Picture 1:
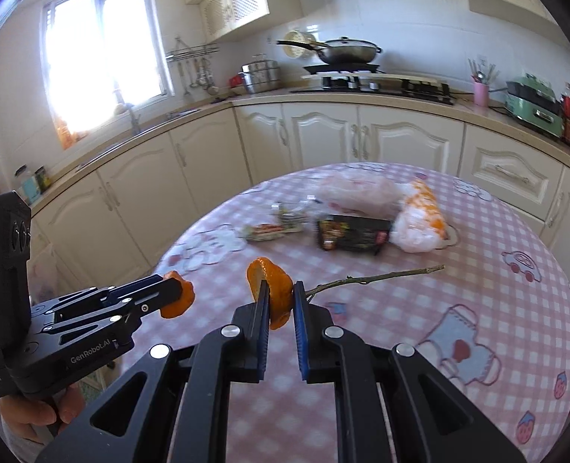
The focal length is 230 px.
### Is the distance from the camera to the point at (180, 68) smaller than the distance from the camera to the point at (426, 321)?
No.

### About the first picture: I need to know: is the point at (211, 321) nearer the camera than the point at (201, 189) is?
Yes.

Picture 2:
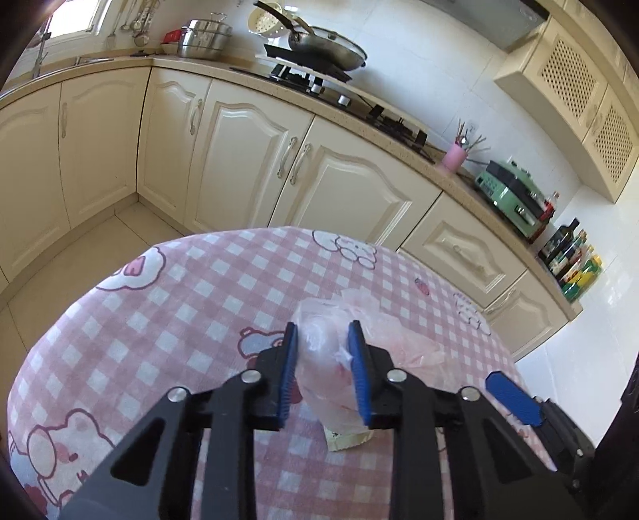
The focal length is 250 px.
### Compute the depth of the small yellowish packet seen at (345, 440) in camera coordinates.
Roughly 12.3 centimeters.

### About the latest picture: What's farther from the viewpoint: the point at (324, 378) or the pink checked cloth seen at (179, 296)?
The pink checked cloth seen at (179, 296).

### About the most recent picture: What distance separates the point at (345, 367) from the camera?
Roughly 10.7 centimeters.

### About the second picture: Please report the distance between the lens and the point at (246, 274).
Roughly 18.3 centimeters.

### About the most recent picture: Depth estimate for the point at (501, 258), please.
Roughly 61.5 centimeters.

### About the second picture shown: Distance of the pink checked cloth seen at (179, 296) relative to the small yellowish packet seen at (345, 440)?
Roughly 14.1 centimeters.

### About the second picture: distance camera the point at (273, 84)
Roughly 54.9 centimeters.

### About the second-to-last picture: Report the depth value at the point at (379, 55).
Roughly 94.1 centimeters.

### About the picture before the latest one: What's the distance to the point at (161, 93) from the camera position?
Roughly 141.1 centimeters.

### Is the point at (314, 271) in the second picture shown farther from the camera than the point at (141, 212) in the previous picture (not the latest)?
No.

